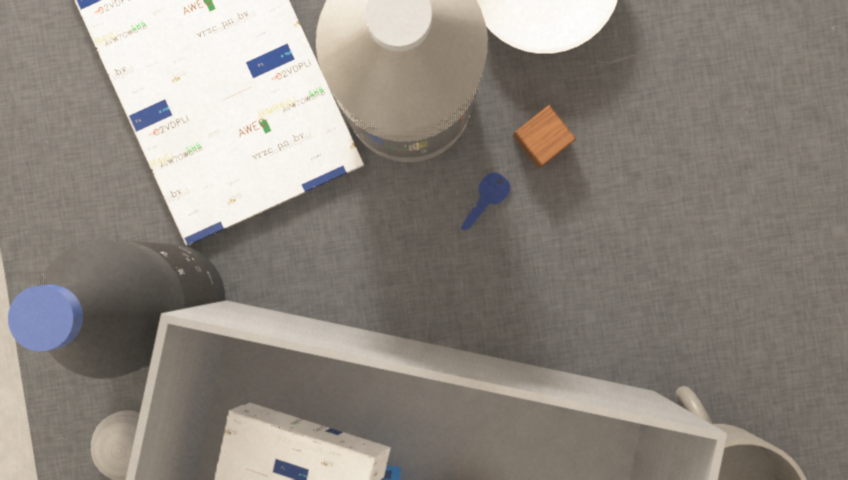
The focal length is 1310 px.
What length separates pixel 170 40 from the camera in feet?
2.921

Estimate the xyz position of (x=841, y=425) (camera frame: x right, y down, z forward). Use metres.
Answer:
(0.286, 0.127, 0.895)

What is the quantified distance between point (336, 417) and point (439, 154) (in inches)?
7.63

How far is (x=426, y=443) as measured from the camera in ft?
2.930

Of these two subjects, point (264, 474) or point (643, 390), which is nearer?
point (264, 474)

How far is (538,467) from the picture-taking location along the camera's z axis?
893mm

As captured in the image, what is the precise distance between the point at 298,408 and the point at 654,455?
0.242 metres

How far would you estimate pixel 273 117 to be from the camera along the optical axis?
889mm

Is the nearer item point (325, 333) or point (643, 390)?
point (325, 333)

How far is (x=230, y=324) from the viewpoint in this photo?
27.62 inches

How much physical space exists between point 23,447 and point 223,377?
3.327ft

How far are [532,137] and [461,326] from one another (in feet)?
0.455

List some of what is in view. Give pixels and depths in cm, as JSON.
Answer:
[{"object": "key", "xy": [488, 196], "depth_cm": 89.5}]

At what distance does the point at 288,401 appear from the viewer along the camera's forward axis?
2.933ft

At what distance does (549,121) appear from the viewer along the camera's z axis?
87.0 centimetres

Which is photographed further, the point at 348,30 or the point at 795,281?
the point at 795,281

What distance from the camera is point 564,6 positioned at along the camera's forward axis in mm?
896

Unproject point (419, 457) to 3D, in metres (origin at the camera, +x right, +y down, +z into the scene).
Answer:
(-0.003, 0.149, 0.893)
